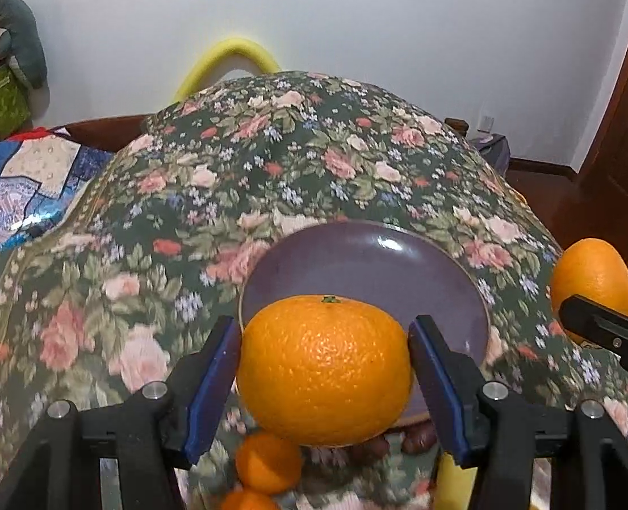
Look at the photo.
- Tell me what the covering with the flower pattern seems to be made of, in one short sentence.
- It seems to be made of woven fabric.
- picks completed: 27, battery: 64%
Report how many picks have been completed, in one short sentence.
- 27 picks have been completed.
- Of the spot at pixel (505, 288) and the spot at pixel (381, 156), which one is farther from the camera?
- The spot at pixel (381, 156)
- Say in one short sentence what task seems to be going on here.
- A gripper seems to be picking up an orange fruit, perhaps to put it on the plate.
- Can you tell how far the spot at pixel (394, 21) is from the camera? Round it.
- 117 cm
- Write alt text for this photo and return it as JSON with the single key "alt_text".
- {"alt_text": "A gripper holds an orange fruit in front of a purple plate on a dark green floral cloth."}
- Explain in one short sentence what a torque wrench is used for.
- A torque wrench is used to tighten a bolt or nut to a specific torque.
